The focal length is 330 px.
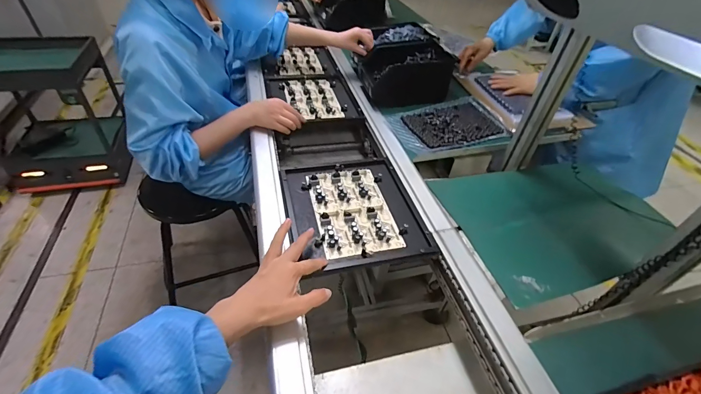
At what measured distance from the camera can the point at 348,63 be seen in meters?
1.03

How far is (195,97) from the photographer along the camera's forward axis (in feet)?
2.32

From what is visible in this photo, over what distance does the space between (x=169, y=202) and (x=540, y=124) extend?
99.4cm

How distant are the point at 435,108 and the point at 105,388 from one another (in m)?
0.79

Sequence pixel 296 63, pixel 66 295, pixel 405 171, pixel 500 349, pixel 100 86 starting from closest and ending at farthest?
pixel 500 349 → pixel 405 171 → pixel 296 63 → pixel 66 295 → pixel 100 86

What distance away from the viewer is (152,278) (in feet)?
4.04

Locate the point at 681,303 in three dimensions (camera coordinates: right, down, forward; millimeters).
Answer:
(482, 155, 484)

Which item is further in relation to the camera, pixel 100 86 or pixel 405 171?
pixel 100 86

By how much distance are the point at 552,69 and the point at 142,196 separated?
3.541 ft

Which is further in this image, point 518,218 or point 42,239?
point 42,239

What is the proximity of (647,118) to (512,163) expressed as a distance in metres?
0.38

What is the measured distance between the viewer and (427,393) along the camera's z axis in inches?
19.27

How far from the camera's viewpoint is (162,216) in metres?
1.01

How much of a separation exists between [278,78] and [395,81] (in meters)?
0.32

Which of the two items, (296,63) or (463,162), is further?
(296,63)

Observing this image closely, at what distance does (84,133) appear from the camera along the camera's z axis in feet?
4.50

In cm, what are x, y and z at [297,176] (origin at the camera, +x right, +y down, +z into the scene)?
(-10.4, -4.0, 64.7)

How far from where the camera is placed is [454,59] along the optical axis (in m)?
0.83

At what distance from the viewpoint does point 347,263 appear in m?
0.51

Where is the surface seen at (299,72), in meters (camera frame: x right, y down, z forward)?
(-0.149, -0.359, 0.962)

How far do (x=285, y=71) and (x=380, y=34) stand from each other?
294 mm

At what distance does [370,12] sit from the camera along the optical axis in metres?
1.19

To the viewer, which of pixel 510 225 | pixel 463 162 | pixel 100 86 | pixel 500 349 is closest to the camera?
pixel 500 349
